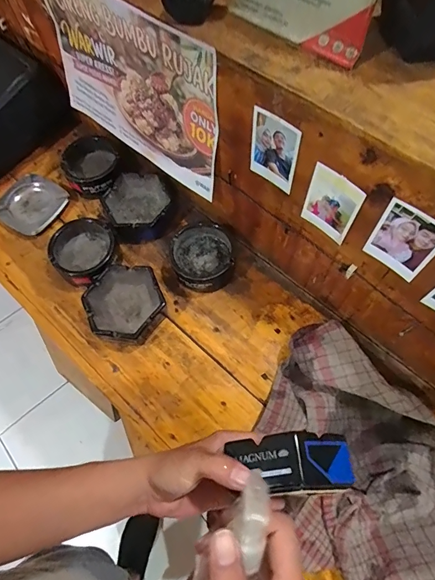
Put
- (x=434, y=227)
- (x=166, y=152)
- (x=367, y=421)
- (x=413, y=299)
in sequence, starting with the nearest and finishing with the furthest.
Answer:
(x=434, y=227) → (x=413, y=299) → (x=367, y=421) → (x=166, y=152)

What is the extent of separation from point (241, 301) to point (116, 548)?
106.4 centimetres

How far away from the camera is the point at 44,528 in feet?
1.089

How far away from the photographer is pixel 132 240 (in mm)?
619

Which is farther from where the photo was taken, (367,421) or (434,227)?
(367,421)

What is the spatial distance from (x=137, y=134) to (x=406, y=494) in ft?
2.003

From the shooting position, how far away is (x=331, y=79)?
347mm

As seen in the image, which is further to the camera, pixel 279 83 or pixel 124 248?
pixel 124 248

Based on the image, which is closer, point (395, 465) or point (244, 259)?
point (395, 465)

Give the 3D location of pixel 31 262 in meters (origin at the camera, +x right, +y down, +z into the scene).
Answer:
(-0.311, -0.046, 0.624)

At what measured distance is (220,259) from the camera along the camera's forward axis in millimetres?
598

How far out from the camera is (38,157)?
2.378 feet

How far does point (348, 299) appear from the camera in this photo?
20.33 inches

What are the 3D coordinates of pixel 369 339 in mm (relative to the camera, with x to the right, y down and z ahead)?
(219, 71, 542)

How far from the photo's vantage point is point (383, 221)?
370mm

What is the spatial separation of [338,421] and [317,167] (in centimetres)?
32.1

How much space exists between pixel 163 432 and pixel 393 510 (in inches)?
11.61

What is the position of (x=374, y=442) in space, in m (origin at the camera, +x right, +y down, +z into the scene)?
(0.201, 0.196, 0.481)

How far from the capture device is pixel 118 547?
3.879ft

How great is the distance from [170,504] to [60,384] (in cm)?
120.6

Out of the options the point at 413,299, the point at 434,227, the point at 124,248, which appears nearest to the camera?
the point at 434,227

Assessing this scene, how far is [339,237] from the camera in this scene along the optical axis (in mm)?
432

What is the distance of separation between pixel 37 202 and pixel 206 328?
0.385 m
